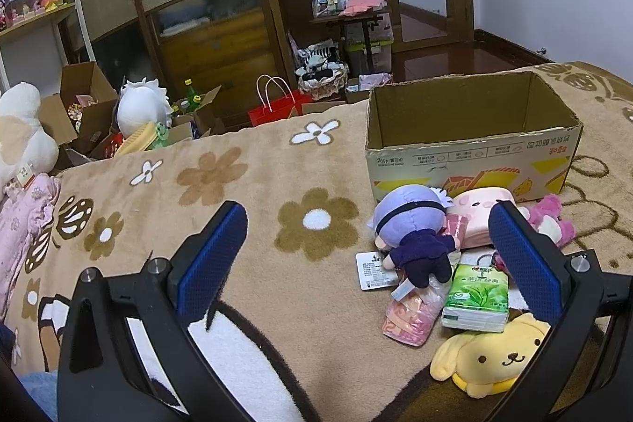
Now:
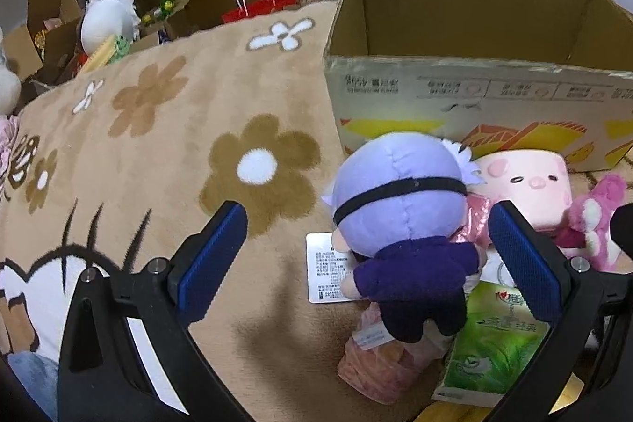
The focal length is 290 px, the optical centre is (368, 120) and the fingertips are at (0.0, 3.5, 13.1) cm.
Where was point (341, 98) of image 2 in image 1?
[375, 170]
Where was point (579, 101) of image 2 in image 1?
[506, 154]
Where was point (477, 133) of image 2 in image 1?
[449, 182]
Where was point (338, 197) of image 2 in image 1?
[377, 220]
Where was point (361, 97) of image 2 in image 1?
[385, 168]
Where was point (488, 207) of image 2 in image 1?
[460, 220]
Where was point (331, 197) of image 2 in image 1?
[372, 222]
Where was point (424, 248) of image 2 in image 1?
[423, 235]
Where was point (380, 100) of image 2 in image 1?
[395, 169]
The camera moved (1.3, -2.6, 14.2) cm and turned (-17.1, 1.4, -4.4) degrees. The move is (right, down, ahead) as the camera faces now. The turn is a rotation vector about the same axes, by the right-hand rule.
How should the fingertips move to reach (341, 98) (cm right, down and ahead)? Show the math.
Same point in image 1: (375, 170)
Lens distortion: small
Without the rotation = (375, 170) rotated by (17.1, -1.4, 4.4) degrees = (367, 83)
Shift in x = 367 - 341 = 26 px
Pixels from centre = 367 - 368 = -1 px
Depth = (focal length × move right - pixels from centre × move ahead) / shift = (290 × 1.3 - (-1) × 14.2) / 26 = (377 - (-14.2)) / 26 = 391.2 / 26 = 15.0 cm
Right of the camera = (x - centre x) × depth / focal length = (341 - 368) × 15.0 / 290 = -1.4 cm
Down from the camera = (y - centre y) × depth / focal length = (98 - 120) × 15.0 / 290 = -1.1 cm
Offset = (right, down, depth) - fingertips = (-1.4, -1.1, 15.0) - (0.0, 3.5, 13.1) = (-1.4, -4.6, 1.9) cm
Between the fingers? no
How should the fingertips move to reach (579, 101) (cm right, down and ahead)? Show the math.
Same point in image 1: (506, 154)
Lens distortion: too large to triangulate
Depth ≈ 13.7 cm
Right of the camera ≈ 12.5 cm
Down from the camera ≈ -1.1 cm
Offset = (right, down, depth) - fingertips = (12.5, -1.1, 13.7) - (0.0, 3.5, 13.1) = (12.5, -4.6, 0.6) cm
Between the fingers? no
